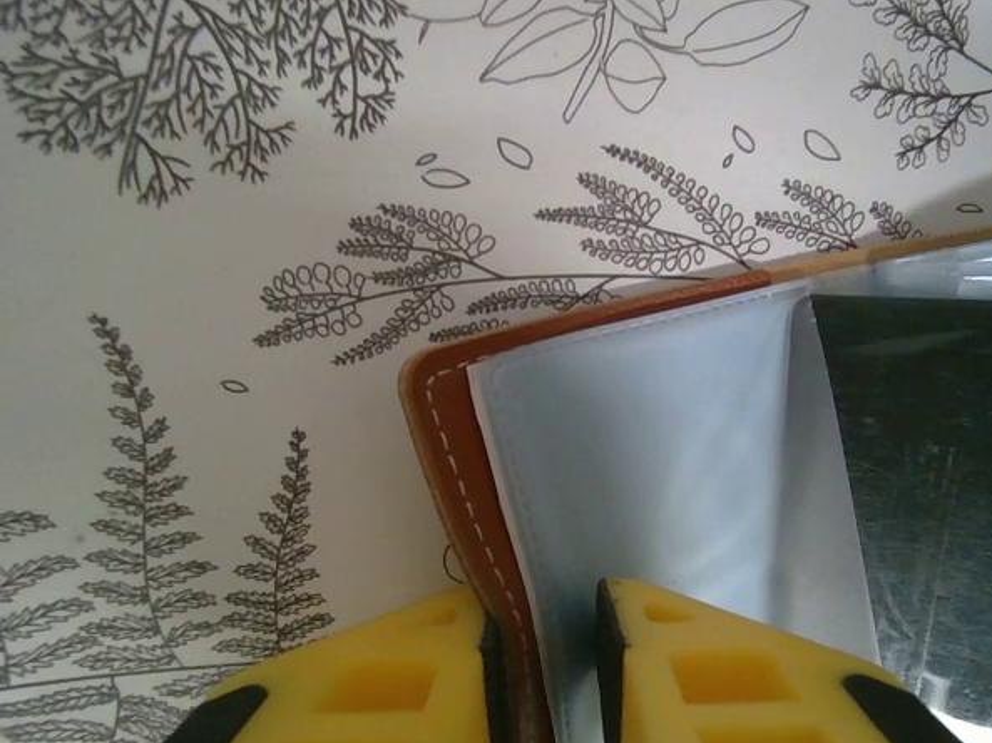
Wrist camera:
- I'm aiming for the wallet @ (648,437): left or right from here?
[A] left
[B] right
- B
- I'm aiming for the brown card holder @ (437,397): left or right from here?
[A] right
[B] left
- B
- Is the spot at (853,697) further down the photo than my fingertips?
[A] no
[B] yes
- B
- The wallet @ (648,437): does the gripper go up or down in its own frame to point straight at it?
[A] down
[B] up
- B
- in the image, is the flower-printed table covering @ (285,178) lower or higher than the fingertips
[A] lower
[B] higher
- B
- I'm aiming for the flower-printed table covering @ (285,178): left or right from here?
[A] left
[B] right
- A
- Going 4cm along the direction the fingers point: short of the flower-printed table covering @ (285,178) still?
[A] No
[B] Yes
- A
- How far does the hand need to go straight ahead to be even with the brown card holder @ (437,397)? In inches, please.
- 0.2in
